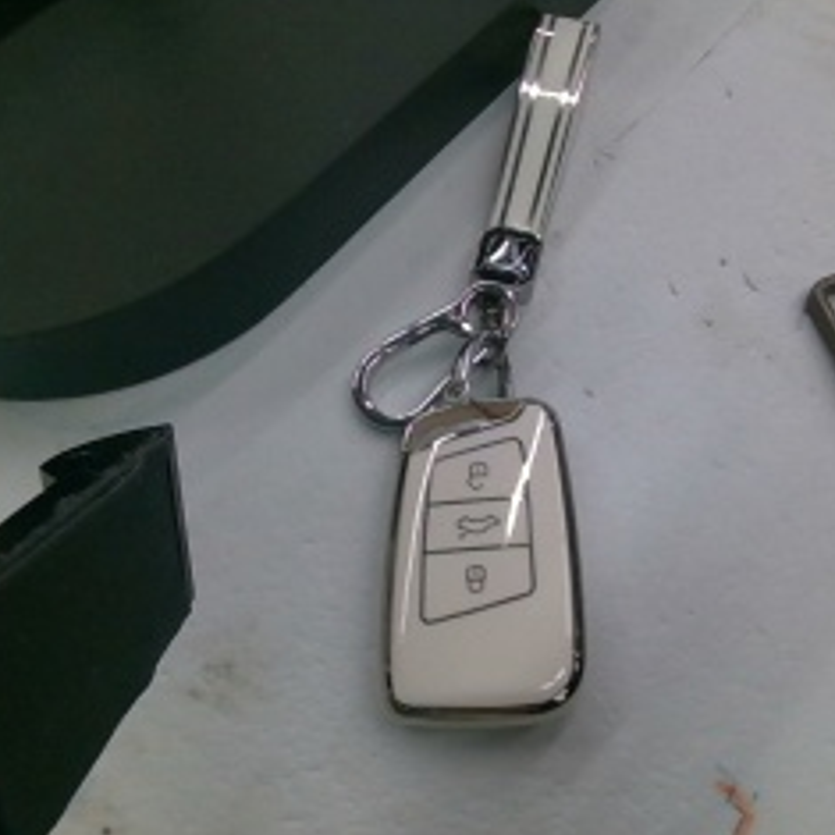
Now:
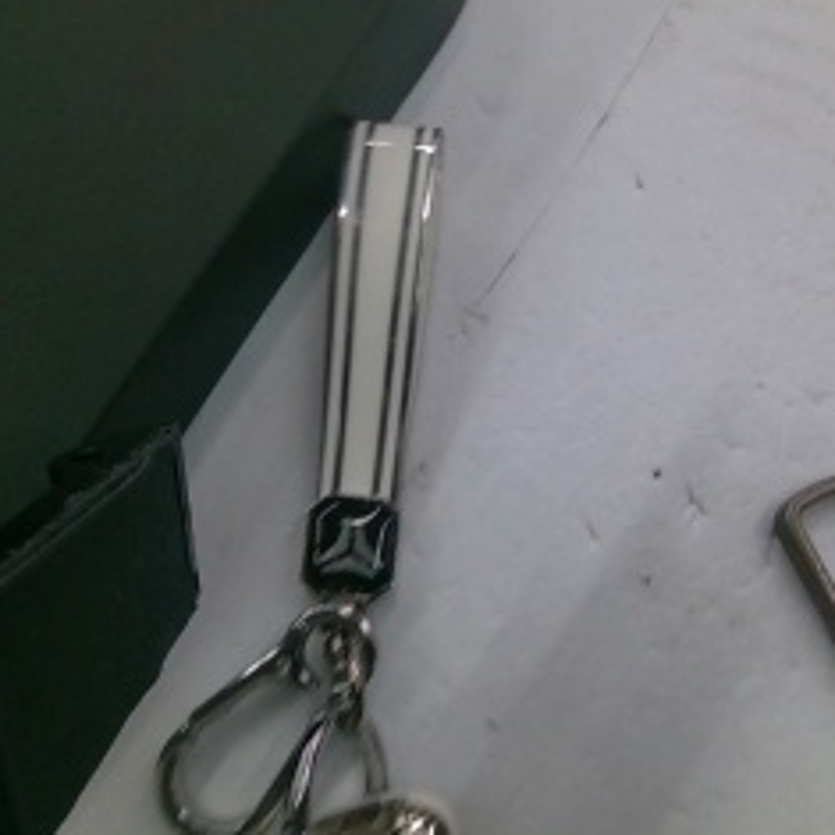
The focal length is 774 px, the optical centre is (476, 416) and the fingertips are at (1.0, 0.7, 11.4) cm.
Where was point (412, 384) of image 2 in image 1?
[558, 181]
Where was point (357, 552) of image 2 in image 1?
[511, 259]
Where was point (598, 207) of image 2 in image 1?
[698, 104]
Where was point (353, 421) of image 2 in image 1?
[517, 189]
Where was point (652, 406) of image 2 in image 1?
[723, 222]
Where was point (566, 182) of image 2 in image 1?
[677, 87]
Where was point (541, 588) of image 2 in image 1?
[633, 316]
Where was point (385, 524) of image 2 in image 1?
[532, 248]
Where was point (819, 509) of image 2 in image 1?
out of view
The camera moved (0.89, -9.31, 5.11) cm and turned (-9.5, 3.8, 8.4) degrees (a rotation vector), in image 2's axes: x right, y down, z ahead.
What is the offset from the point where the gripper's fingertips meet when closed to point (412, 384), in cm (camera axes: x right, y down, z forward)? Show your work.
Same point in image 1: (558, 181)
Lens distortion: small
With the camera's turn undone = (558, 181) rotated by (9.5, -3.8, -8.4) degrees = (463, 27)
Shift in y = 27 - 384 = -357 px
Pixels from centre = 27 - 416 = -389 px
Depth = (focal length × move down - pixels from centre × move ahead) / shift = (774 × (-9.31) - (-389) × 5.11) / (-357) = (-7205.94 - (-1987.79)) / (-357) = -5218.15 / (-357) = 14.6 cm
Right of the camera = (x - centre x) × depth / focal length = (412 - 476) × 14.6 / 774 = -1.2 cm
Down from the camera = (y - centre y) × depth / focal length = (384 - 416) × 14.6 / 774 = -0.6 cm
Offset = (right, down, depth) - fingertips = (-1.2, -0.6, 14.6) - (1.0, 0.7, 11.4) = (-2.2, -1.3, 3.2) cm
Would closing now pinch that exact spot? no
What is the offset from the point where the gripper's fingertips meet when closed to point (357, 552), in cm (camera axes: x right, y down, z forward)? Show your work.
Same point in image 1: (511, 259)
Lens distortion: small
With the camera's turn undone = (511, 259) rotated by (9.5, -3.8, -8.4) degrees = (426, 120)
Shift in y = 120 - 552 = -432 px
Pixels from centre = 120 - 416 = -296 px
Depth = (focal length × move down - pixels from centre × move ahead) / shift = (774 × (-9.31) - (-296) × 5.11) / (-432) = (-7205.94 - (-1512.56)) / (-432) = -5693.38 / (-432) = 13.2 cm
Right of the camera = (x - centre x) × depth / focal length = (357 - 476) × 13.2 / 774 = -2.0 cm
Down from the camera = (y - centre y) × depth / focal length = (552 - 416) × 13.2 / 774 = 2.3 cm
Offset = (right, down, depth) - fingertips = (-2.0, 2.3, 13.2) - (1.0, 0.7, 11.4) = (-3.0, 1.6, 1.8) cm
Would closing now pinch that exact spot? no
